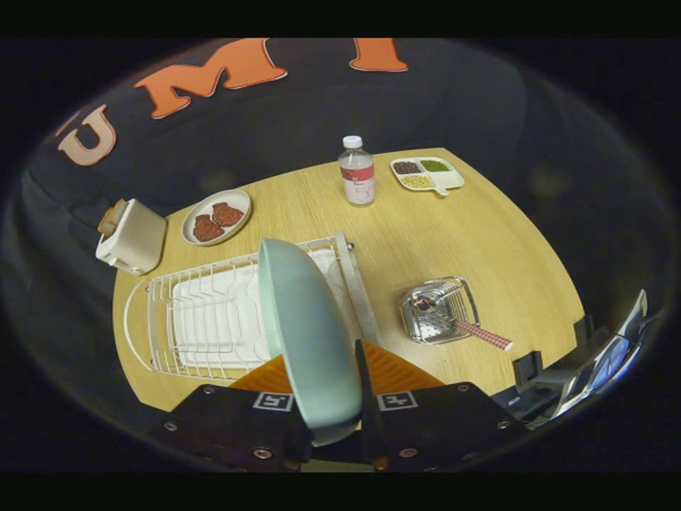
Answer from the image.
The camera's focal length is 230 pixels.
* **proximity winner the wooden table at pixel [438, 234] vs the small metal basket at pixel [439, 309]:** The small metal basket
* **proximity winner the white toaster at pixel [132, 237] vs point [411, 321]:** Point [411, 321]
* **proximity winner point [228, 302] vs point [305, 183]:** Point [228, 302]
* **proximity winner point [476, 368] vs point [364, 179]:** Point [476, 368]
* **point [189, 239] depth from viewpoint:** 46.1 centimeters
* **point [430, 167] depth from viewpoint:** 49.7 centimeters
